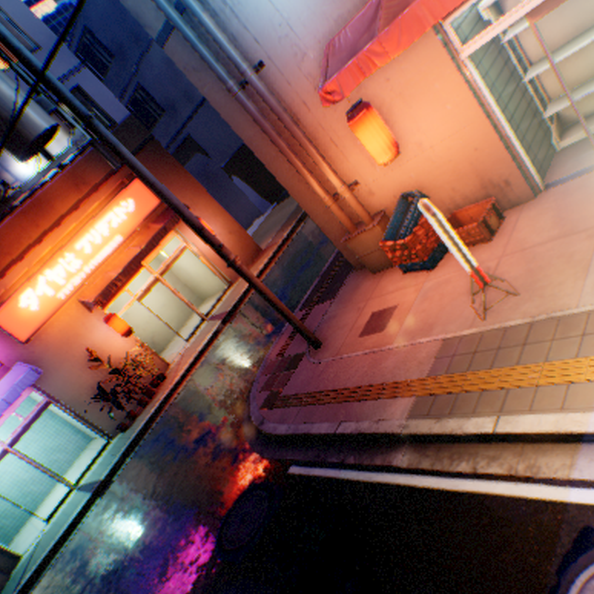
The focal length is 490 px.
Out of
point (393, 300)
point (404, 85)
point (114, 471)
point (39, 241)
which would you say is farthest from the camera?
point (39, 241)

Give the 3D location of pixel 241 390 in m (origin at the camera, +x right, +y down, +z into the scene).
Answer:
(-1.33, 2.35, 11.94)

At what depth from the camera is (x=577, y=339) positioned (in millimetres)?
5129

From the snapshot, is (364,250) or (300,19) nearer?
(300,19)

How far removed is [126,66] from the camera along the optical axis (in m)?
25.8

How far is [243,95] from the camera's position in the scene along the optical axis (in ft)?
30.6

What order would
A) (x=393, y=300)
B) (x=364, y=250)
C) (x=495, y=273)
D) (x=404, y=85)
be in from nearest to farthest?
(x=495, y=273) < (x=404, y=85) < (x=393, y=300) < (x=364, y=250)

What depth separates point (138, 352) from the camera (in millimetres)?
17760

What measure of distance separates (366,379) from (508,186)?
3.92 metres

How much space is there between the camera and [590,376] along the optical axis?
15.2 feet

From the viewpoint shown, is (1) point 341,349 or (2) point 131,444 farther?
(2) point 131,444

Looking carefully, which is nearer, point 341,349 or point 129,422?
point 341,349

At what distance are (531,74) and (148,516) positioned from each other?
1119 cm

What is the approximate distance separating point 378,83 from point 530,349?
4881 mm

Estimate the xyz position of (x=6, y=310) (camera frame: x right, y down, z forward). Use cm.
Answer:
(-877, 56, 1572)

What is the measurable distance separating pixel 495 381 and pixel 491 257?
9.13ft

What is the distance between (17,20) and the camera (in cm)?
1814

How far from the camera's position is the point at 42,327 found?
16092 mm

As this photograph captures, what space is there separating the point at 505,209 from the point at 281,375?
17.4ft

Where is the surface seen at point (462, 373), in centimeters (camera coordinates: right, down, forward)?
(213, 100, 607)

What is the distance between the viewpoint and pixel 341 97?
7498mm

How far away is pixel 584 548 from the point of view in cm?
364

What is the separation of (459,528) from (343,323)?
5.69 metres
